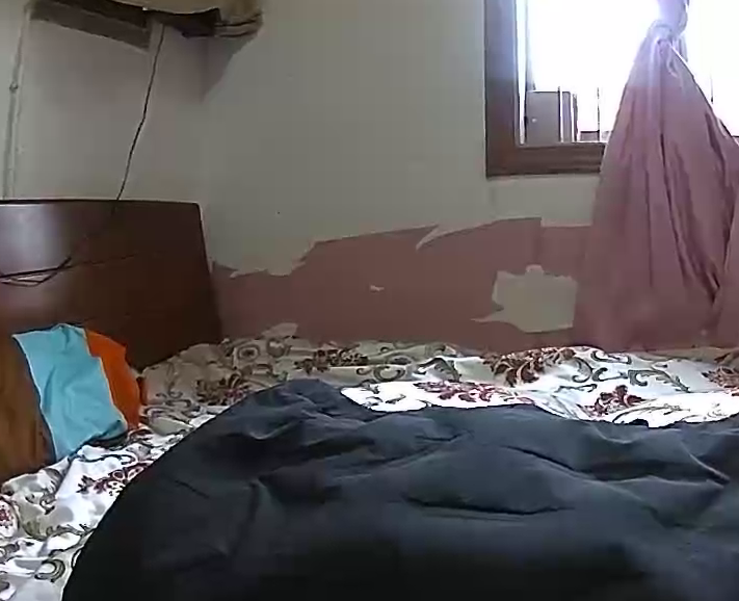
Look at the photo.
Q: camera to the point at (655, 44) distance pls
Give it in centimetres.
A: ~141.9cm
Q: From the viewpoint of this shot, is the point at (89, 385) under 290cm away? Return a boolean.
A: True
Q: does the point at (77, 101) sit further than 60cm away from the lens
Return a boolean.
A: True
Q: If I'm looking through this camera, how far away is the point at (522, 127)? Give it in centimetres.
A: ~160.4cm
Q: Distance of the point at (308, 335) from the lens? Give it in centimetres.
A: ~185.4cm
